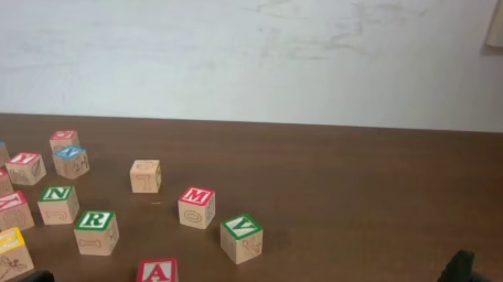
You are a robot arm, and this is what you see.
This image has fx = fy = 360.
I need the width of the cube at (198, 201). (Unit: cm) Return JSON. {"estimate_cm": 3.7}
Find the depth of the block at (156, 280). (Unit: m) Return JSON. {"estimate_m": 0.277}
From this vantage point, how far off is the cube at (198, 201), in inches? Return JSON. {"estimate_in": 14.5}
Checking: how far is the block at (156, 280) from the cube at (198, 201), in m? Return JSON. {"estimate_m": 0.107}
